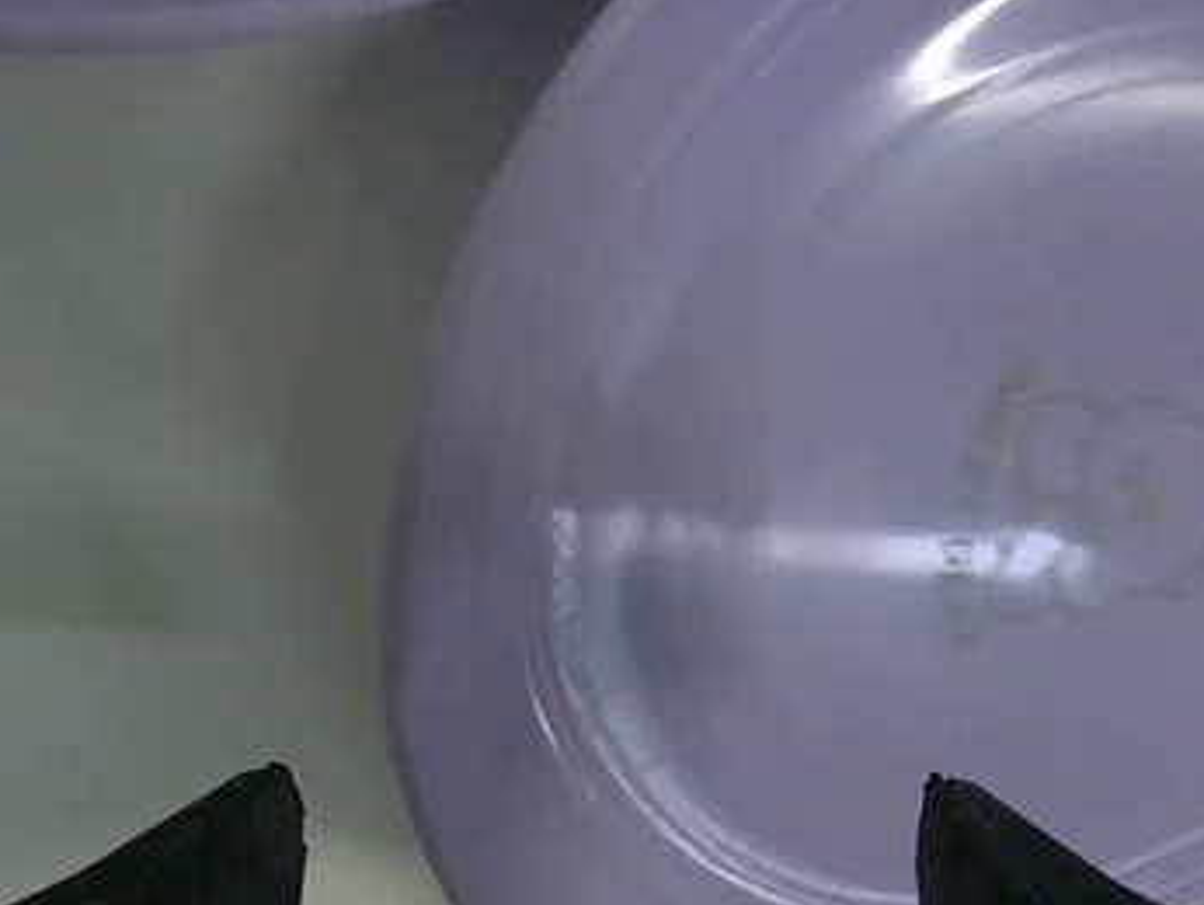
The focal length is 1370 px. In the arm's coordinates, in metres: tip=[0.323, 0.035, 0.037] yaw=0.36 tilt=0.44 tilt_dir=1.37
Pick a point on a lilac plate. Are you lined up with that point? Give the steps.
Lilac plate: pixel (1108, 321)
Going straight down, the gripper lands at: (568, 674)
Offset right in the picture ≈ 0.069 m
Offset up in the picture ≈ 0.040 m
Picture right, in the arm's axes = (cos(yaw), sin(yaw)) = (cos(0.36), sin(0.36)) = (0.936, 0.352)
Picture up, in the arm's axes = (-sin(yaw), cos(yaw)) = (-0.352, 0.936)
Move = offset right × picture right + offset up × picture up = 0.069 × (0.936, 0.352) + 0.040 × (-0.352, 0.936) = (0.051, 0.062) m
Goal = tip + move = (0.323, 0.035) + (0.051, 0.062) = (0.374, 0.097) m
Distance to move = √(0.051² + 0.062²) = 0.080 m
Lined up (within 0.02 m)? 0.080 ≥ 0.02, so no
